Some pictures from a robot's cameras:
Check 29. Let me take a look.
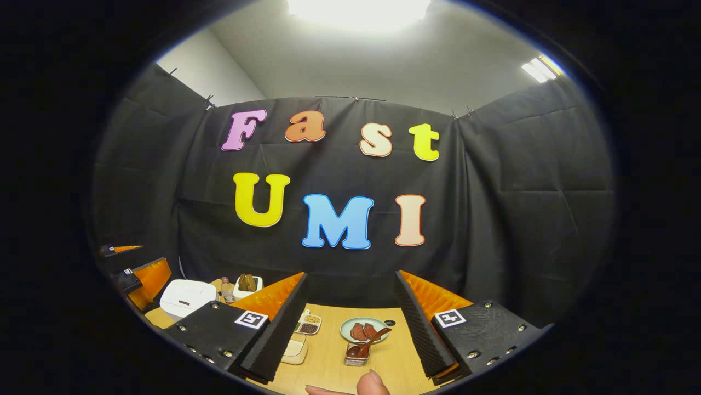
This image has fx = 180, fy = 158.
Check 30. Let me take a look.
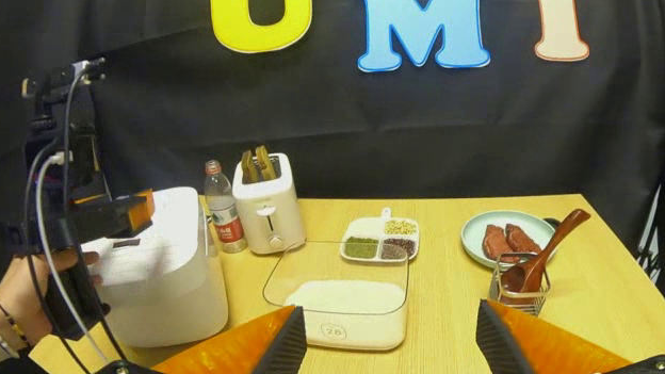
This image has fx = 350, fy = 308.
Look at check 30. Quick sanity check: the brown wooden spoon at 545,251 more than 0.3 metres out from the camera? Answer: Yes
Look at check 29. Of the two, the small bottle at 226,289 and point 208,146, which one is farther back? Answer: point 208,146
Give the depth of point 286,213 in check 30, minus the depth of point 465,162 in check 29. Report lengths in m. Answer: -0.202
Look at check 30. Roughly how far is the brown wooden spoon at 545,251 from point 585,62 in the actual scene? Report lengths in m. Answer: 0.670
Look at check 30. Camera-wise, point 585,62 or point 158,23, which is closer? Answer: point 585,62
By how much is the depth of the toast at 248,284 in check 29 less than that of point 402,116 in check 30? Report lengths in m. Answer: 0.307
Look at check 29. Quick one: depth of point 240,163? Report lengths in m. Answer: 0.819
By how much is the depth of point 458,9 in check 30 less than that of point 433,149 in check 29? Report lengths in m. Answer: 0.228
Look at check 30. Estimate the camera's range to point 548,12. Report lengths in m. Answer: 0.653
